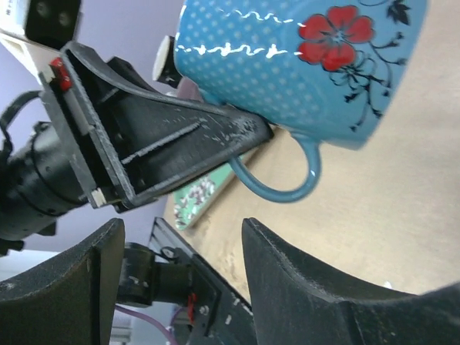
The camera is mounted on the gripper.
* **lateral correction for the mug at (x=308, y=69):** 2.1 inches right
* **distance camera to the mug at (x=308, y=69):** 5.5 inches
